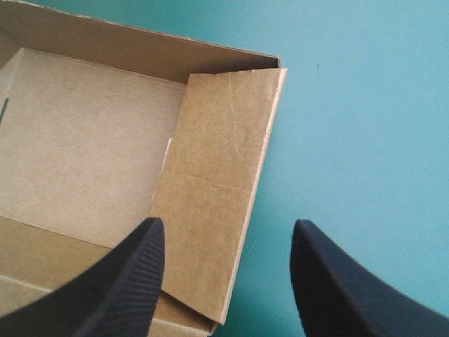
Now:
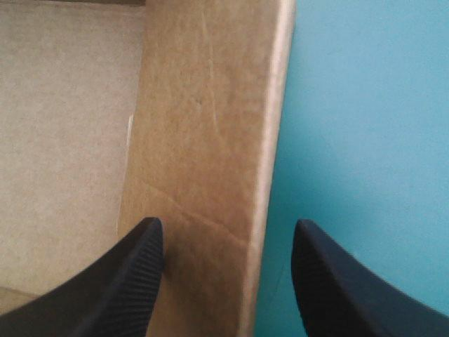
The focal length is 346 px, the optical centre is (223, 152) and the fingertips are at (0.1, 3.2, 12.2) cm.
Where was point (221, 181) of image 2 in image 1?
[238, 170]
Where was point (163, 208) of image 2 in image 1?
[197, 184]
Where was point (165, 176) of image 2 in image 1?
[199, 169]
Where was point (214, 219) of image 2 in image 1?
[233, 185]
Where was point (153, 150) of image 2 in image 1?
[190, 157]
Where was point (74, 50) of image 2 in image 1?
[148, 102]
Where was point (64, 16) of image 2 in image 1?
[144, 83]
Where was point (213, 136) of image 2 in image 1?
[235, 153]
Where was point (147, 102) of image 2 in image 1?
[186, 132]
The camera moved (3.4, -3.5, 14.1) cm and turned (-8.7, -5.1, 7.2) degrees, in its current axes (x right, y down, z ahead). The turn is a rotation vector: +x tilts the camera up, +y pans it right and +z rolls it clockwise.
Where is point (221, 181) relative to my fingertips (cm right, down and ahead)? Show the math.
In image 1: (238, 170)
Lens distortion: small
Without the rotation = (238, 170) rotated by (8.7, 5.1, -7.2) degrees = (268, 113)
Shift in y = 113 - 181 = -68 px
Pixels from centre = 113 - 152 = -39 px
Depth = (focal length * move down - pixels from centre * move ahead) / shift = (346 * (-3.5) - (-39) * 14.1) / (-68) = (-1211 - (-549.9)) / (-68) = -661.1 / (-68) = 9.7 cm
Right of the camera = (x - centre x) * depth / focal length = (221 - 223) * 9.7 / 346 = -0.1 cm
Down from the camera = (y - centre y) * depth / focal length = (181 - 152) * 9.7 / 346 = 0.8 cm
Offset = (right, down, depth) - fingertips = (-0.1, 0.8, 9.7) - (0.1, 3.2, 12.2) = (-0.2, -2.4, -2.5) cm
Between the fingers? no
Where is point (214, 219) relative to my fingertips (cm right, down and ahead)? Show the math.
In image 1: (233, 185)
Lens distortion: small
Without the rotation = (233, 185) rotated by (8.7, 5.1, -7.2) degrees = (265, 129)
Shift in y = 129 - 219 = -90 px
Pixels from centre = 129 - 152 = -23 px
Depth = (focal length * move down - pixels from centre * move ahead) / shift = (346 * (-3.5) - (-23) * 14.1) / (-90) = (-1211 - (-324.3)) / (-90) = -886.7 / (-90) = 9.9 cm
Right of the camera = (x - centre x) * depth / focal length = (214 - 223) * 9.9 / 346 = -0.3 cm
Down from the camera = (y - centre y) * depth / focal length = (219 - 152) * 9.9 / 346 = 1.9 cm
Offset = (right, down, depth) - fingertips = (-0.3, 1.9, 9.9) - (0.1, 3.2, 12.2) = (-0.4, -1.3, -2.3) cm
Between the fingers? no
